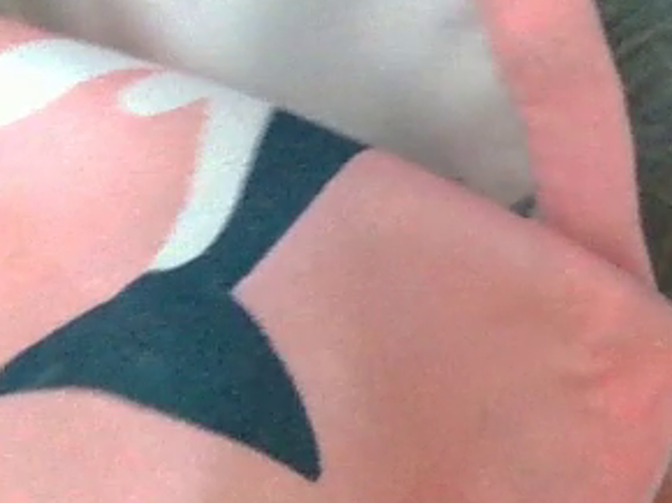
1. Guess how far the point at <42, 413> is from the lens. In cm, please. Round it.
It's about 11 centimeters away.
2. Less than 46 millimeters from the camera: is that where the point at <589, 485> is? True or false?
False.
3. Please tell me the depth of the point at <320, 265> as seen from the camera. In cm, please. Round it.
10 centimeters or so.
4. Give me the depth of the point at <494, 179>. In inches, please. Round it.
I'd say 4 inches.
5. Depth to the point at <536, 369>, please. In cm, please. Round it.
That's 9 centimeters.
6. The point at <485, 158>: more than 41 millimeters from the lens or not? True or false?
True.
